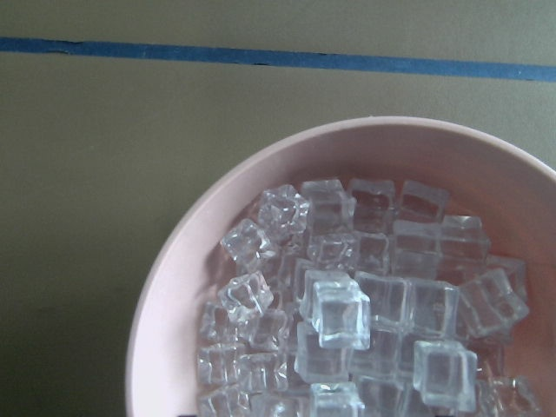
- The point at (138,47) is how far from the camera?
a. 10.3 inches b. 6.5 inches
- a
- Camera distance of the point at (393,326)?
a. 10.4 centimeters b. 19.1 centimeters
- b
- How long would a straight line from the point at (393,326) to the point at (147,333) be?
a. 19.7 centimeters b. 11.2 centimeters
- b
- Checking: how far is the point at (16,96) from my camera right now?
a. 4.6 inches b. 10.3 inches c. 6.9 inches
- b
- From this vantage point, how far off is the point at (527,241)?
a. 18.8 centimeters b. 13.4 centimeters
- a
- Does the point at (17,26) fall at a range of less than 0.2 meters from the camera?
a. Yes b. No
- b
